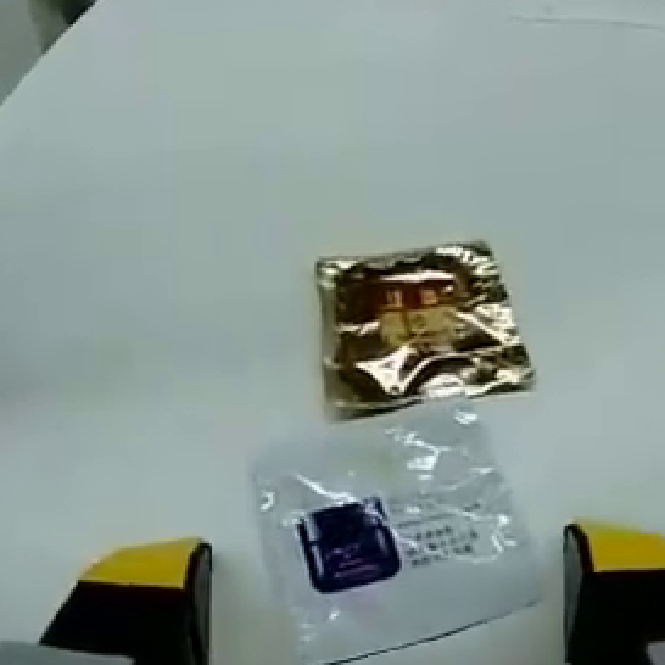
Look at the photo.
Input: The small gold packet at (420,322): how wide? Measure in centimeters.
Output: 6.2cm
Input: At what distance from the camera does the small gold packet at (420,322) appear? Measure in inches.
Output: 6.7in
